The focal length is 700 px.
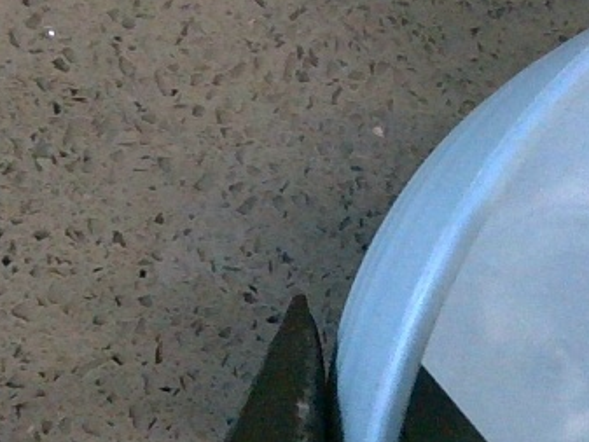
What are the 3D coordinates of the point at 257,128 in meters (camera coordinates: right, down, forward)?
(-0.007, -0.017, 0.125)

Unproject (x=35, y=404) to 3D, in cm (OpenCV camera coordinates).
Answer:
(-4.1, 2.9, 11.0)

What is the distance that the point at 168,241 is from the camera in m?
0.12

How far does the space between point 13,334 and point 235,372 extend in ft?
0.12

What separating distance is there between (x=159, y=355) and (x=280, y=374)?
43 millimetres

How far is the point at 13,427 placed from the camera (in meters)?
0.11

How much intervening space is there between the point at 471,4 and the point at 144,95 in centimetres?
7.1

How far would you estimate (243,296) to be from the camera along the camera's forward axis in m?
0.12

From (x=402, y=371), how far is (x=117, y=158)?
6.4cm

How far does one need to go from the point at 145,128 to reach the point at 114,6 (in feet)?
0.07

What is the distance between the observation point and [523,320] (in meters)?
0.14

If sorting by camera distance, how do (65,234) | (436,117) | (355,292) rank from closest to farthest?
(355,292) < (65,234) < (436,117)

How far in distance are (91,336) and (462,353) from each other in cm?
6.5

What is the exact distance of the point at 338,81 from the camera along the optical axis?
131 millimetres

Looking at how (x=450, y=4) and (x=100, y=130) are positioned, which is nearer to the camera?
(x=100, y=130)

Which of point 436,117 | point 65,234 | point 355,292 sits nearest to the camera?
point 355,292

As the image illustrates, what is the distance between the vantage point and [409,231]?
0.08 meters

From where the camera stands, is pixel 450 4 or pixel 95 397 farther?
pixel 450 4

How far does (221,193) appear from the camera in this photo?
4.79 inches

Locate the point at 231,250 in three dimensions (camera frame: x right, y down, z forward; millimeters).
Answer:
(-11, 5, 122)

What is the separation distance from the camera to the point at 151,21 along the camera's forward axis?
0.384ft

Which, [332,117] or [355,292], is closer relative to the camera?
[355,292]

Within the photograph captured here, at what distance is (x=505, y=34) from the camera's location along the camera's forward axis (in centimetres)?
14.6
